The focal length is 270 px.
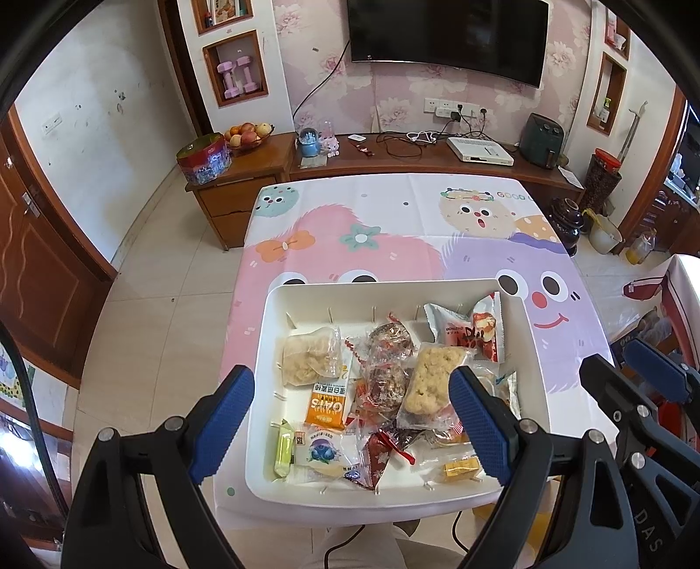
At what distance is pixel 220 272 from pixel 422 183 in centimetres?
115.7

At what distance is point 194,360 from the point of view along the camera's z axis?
3.470 feet

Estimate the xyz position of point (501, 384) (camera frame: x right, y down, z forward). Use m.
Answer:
(0.186, 0.106, 0.278)

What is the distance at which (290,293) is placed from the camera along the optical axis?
32.1 cm

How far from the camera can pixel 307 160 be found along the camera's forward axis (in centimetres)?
120.3

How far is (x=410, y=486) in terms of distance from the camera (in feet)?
0.83

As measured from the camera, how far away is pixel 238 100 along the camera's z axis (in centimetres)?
102.2

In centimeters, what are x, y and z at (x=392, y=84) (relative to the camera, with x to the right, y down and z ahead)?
(23.1, -111.7, 108.1)

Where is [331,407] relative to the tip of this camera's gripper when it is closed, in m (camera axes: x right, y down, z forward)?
(-0.019, 0.095, 0.167)

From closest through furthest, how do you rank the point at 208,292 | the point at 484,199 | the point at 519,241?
the point at 519,241
the point at 484,199
the point at 208,292

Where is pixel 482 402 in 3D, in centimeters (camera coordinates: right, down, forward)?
(4.7, 3.7, 8.1)

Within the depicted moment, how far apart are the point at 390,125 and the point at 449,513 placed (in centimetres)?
164.1

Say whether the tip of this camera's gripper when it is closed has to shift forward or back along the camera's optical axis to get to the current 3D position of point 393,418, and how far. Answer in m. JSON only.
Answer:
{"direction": "forward", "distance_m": 0.138}

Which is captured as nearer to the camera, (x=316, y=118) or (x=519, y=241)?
(x=519, y=241)

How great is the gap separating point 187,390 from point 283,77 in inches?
60.13

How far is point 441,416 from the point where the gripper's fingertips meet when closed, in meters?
0.17

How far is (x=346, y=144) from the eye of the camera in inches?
50.27

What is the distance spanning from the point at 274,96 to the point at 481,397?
1471 mm

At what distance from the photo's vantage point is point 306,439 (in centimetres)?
26.8

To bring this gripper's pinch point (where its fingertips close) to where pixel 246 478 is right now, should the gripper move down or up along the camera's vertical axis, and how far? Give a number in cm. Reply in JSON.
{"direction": "down", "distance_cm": 13.9}

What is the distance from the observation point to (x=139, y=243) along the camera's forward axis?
1583 mm

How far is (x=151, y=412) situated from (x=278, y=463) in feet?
3.73

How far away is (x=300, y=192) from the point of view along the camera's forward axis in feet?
1.84

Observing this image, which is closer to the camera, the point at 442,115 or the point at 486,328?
the point at 486,328

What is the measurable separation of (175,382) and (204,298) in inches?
17.96

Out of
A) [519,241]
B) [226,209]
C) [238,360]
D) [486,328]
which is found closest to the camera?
[486,328]

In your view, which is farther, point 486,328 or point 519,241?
point 519,241
